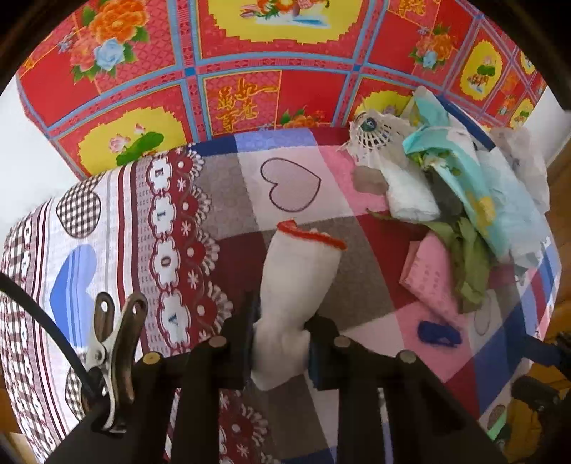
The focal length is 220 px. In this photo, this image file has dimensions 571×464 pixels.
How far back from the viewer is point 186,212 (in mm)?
153

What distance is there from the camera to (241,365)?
0.071 m

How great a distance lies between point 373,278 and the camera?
0.469 feet

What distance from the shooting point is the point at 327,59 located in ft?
0.444

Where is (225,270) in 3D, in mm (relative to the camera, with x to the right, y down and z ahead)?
(-33, 17, 139)

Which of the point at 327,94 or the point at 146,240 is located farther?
the point at 327,94

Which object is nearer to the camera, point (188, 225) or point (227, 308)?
point (227, 308)

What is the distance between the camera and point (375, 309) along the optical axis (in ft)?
0.440

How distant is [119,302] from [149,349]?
0.134 feet

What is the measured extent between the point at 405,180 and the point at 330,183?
0.071 meters

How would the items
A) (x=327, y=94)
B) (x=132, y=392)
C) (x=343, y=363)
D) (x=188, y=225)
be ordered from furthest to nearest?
1. (x=327, y=94)
2. (x=188, y=225)
3. (x=343, y=363)
4. (x=132, y=392)

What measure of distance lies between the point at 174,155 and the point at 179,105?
0.046m

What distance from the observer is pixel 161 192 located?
15.7cm

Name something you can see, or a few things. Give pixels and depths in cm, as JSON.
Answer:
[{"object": "red-orange cuff", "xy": [318, 237], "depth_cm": 8.8}]

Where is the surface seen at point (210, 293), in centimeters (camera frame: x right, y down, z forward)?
(-4.2, 3.2, 13.1)

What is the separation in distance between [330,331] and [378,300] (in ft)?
0.228

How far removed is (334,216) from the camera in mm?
162

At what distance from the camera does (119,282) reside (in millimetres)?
128
